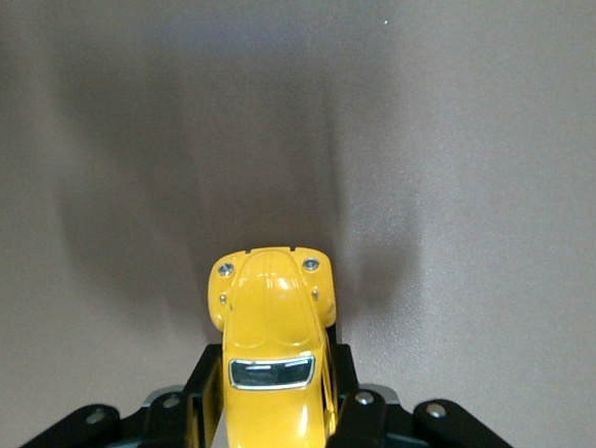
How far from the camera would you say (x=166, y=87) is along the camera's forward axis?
14.8 centimetres

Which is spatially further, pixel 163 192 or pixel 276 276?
pixel 163 192

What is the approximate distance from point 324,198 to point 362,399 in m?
0.071

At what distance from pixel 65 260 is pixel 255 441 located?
0.343 ft

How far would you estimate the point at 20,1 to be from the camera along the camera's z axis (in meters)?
0.145

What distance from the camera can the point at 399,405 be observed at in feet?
0.402

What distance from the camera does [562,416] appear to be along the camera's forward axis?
162 millimetres

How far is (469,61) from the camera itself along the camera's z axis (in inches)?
5.50

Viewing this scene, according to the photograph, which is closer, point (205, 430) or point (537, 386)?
point (205, 430)

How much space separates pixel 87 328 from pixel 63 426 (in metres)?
0.070

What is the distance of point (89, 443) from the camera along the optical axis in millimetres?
100

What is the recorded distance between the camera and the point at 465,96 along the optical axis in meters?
0.142

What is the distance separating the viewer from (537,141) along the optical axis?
0.143 m

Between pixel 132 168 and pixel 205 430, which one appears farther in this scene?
pixel 132 168

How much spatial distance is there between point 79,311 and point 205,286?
55mm

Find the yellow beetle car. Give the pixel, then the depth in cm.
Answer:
[272, 356], 12.5 cm

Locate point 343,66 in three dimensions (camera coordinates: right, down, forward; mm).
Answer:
(16, -57, 143)

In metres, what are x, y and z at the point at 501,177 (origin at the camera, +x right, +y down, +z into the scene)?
(0.076, -0.017, 0.147)
